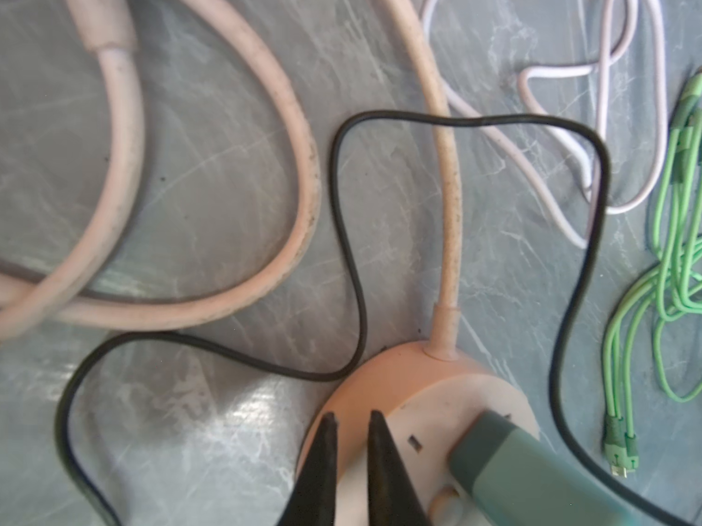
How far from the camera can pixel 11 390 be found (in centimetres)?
8.7

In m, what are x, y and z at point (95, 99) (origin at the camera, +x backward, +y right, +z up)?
(-0.082, -0.068, 0.041)

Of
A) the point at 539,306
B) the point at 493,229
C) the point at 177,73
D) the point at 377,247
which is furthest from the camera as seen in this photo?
the point at 539,306

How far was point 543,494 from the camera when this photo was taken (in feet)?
0.285

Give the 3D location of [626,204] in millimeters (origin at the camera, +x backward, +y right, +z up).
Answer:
(-168, 151, 30)

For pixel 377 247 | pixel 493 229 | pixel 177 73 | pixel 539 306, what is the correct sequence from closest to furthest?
pixel 177 73 < pixel 377 247 < pixel 493 229 < pixel 539 306

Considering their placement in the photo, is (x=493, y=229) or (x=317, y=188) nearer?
(x=317, y=188)

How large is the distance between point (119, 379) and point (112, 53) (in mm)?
84

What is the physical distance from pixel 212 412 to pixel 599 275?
0.687 feet

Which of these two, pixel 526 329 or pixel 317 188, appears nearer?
pixel 317 188

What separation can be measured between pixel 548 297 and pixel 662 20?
141 mm

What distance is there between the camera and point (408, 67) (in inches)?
4.48

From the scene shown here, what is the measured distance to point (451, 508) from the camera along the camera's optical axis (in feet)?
0.365

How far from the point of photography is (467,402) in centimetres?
11.0

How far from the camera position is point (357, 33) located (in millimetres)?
105

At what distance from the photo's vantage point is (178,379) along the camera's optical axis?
0.337ft

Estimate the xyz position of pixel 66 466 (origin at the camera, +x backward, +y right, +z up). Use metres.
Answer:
(-0.092, -0.082, -0.055)

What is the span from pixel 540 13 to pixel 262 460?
208mm

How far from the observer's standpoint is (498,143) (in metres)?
0.131

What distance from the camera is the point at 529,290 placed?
0.524ft

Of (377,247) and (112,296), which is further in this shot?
(377,247)

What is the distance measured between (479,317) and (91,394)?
150mm
